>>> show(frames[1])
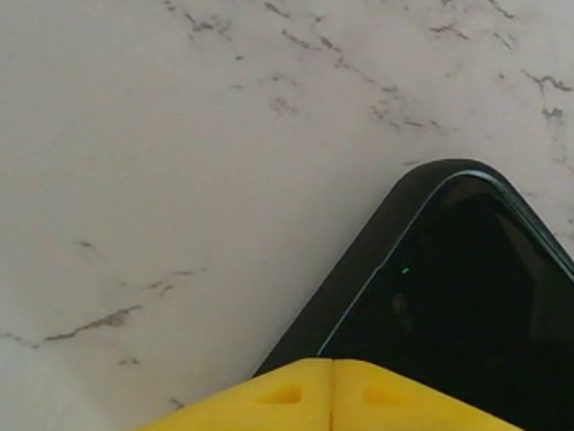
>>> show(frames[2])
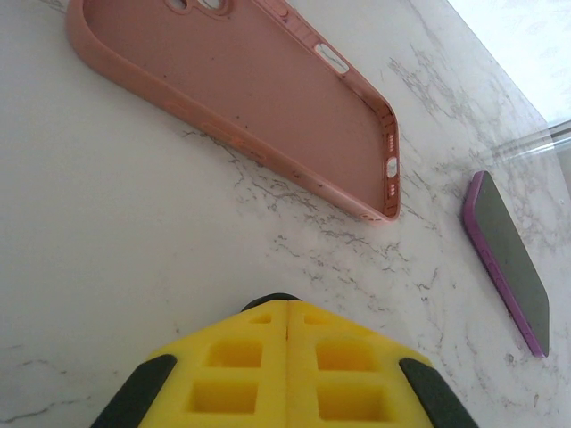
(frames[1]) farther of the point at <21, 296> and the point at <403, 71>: The point at <403, 71>.
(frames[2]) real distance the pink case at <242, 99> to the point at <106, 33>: 0.048m.
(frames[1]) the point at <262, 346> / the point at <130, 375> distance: 0.021m.
